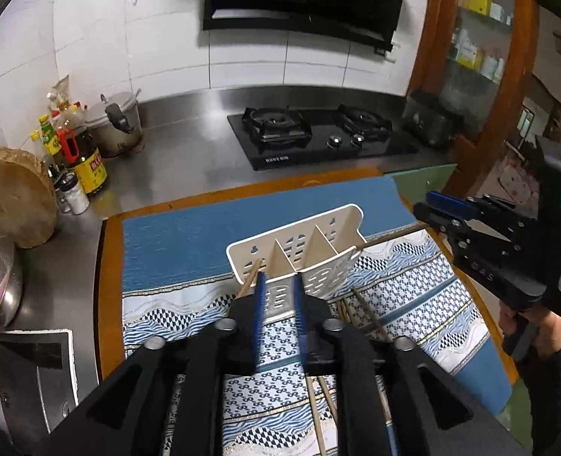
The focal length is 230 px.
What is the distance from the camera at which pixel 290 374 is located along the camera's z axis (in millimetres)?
295

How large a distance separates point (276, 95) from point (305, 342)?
104.9 cm

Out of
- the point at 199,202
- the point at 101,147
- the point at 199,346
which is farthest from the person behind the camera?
the point at 101,147

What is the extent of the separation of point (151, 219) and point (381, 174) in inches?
25.71

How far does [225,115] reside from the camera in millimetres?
887

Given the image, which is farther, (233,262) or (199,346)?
(233,262)

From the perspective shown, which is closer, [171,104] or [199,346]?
[199,346]

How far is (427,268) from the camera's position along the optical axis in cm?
43.1

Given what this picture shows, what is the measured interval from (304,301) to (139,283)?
1.240 ft

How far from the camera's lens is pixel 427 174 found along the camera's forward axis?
0.901m

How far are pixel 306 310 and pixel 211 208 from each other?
1.385 ft

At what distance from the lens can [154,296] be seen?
0.348m

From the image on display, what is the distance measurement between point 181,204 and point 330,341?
0.514 metres

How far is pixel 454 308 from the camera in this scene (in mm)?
372

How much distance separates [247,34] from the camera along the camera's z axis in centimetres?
67.8

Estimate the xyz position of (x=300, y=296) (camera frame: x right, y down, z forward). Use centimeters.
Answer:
(0.9, 3.1, 10.2)

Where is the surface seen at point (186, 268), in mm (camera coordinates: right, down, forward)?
(-169, 75, 392)

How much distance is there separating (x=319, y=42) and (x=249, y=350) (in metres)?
1.141

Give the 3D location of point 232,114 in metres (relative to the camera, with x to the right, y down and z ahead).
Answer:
(-0.202, -0.479, 0.893)

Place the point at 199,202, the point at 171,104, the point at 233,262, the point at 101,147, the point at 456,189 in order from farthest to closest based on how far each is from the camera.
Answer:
1. the point at 456,189
2. the point at 171,104
3. the point at 101,147
4. the point at 199,202
5. the point at 233,262

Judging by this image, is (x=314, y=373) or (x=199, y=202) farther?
(x=199, y=202)

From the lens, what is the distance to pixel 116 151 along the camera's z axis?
0.629m

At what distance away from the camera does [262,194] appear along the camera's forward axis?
54.8 cm
